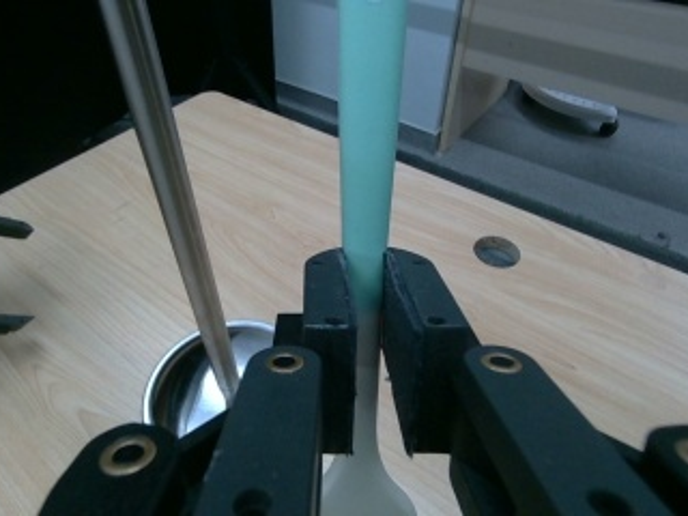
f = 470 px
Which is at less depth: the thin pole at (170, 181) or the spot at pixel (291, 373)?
the spot at pixel (291, 373)
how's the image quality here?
it's a bit soft and low-res, but the main things are easy to make out.
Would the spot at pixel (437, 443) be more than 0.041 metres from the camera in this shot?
yes
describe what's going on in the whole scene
a black gripper is holding a utensil with a teal handle and a pale lower end over a light wood-look table. a shiny metal bowl sits on the table to the left, with a metal rod in front of it. behind the table there's a grey floor and some pale furniture or panels.
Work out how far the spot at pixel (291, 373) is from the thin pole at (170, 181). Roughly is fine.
~0.19 metres
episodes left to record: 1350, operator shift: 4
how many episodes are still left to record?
1350 episodes
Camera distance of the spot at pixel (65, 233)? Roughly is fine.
~0.52 metres
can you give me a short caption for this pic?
a black robot gripper holds a utensil with a teal handle above a wooden table.
